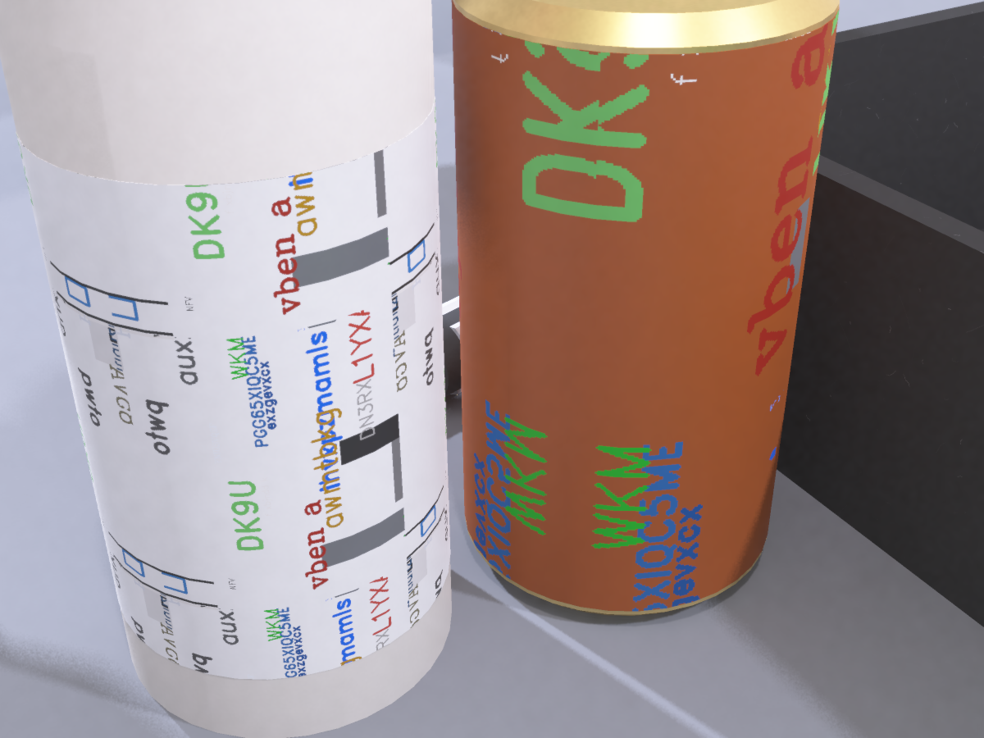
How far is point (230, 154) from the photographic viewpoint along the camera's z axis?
17.0cm

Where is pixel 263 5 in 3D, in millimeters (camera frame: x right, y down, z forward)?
(-30, -47, 164)

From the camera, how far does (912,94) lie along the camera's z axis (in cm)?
35.4

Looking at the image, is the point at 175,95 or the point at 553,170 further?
the point at 553,170

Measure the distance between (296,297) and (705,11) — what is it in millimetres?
76

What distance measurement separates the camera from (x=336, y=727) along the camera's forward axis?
9.07 inches

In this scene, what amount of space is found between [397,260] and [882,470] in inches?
4.96

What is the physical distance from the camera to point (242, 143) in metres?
0.17

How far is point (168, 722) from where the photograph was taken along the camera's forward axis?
0.23 metres

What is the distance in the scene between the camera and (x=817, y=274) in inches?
10.46

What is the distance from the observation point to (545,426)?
0.23 metres

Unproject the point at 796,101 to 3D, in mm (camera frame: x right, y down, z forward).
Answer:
(49, -43, 203)

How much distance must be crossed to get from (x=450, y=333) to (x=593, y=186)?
11.5 centimetres

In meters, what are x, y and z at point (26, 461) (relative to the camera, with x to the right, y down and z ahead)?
(-0.112, 0.022, 0.302)

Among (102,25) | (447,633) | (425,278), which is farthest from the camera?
(447,633)

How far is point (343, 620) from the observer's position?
0.716 feet

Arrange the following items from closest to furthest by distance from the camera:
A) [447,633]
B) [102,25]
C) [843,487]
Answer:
1. [102,25]
2. [447,633]
3. [843,487]

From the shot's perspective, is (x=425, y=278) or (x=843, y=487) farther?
(x=843, y=487)

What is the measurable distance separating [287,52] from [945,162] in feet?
0.87

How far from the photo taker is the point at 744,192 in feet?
0.68

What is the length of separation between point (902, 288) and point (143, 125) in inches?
5.88

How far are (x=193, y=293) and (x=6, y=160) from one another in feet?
1.05

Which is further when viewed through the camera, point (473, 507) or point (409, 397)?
point (473, 507)
